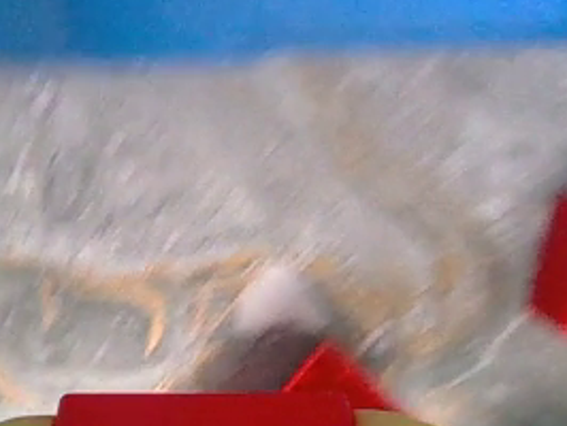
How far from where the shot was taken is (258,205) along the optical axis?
0.194 metres

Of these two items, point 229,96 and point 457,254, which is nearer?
point 229,96

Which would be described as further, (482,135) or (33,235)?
(482,135)

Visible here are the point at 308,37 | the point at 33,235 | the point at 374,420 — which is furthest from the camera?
the point at 33,235

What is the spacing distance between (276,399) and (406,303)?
122 mm

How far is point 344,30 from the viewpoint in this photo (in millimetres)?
135

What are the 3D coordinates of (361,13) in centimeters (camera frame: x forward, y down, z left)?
(13.4, -3.2, -1.2)

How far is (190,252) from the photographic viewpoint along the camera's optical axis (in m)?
0.192

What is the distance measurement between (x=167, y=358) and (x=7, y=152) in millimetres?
61

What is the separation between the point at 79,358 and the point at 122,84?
2.51 inches

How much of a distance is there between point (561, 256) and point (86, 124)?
4.56 inches

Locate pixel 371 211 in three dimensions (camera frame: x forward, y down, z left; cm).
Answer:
(20.1, 0.0, -2.0)

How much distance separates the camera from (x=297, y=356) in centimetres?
20.5

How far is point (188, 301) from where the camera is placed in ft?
0.639

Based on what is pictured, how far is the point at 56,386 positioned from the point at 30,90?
6.8cm

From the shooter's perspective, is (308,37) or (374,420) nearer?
(374,420)

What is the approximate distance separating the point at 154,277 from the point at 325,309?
0.138 feet

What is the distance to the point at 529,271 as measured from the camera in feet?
0.708

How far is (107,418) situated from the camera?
0.287 ft

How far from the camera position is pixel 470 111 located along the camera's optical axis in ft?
0.663

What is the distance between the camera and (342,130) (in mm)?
195

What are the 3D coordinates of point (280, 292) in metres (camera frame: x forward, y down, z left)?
(0.200, 0.019, 0.001)

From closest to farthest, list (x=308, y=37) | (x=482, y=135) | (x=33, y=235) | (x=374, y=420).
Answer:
1. (x=374, y=420)
2. (x=308, y=37)
3. (x=33, y=235)
4. (x=482, y=135)
